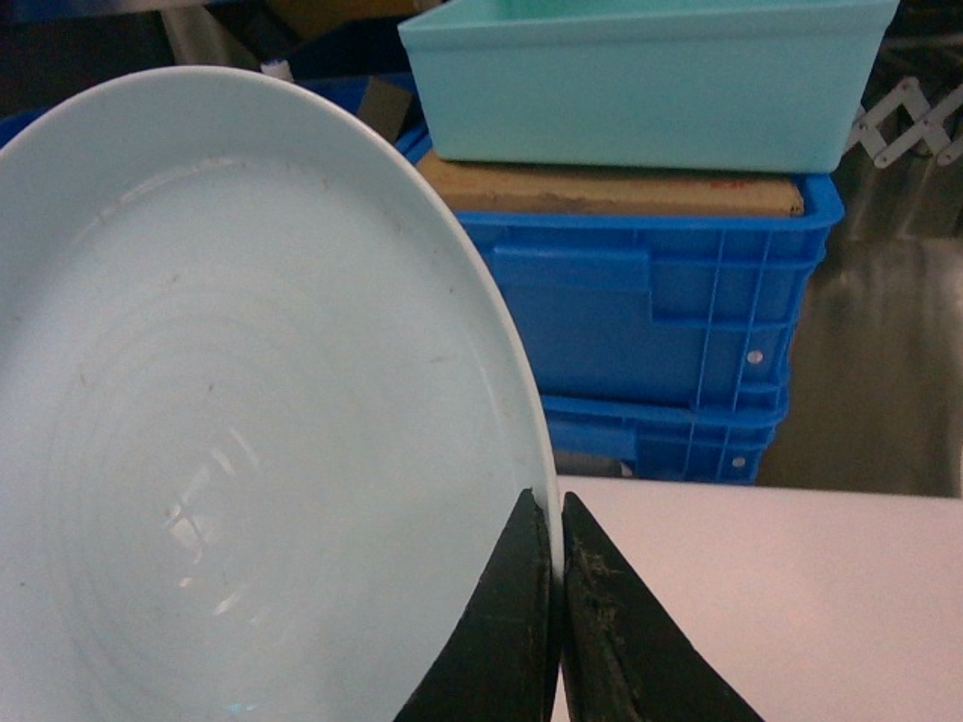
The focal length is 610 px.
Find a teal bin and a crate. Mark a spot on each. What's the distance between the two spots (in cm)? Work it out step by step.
Teal bin: pixel (659, 83), depth ≈ 39.0 cm
Crate: pixel (640, 309), depth ≈ 41.2 cm
Offset in the image plane ≈ 14.5 cm
Depth offset = 41.2 − 39.0 = 2.2 cm
Total distance = √(offset in the image plane² + depth offset²) = √(14.5² + 2.2²) = 14.7 cm
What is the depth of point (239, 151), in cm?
12.4
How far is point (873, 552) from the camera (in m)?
0.406
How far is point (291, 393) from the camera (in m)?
0.123
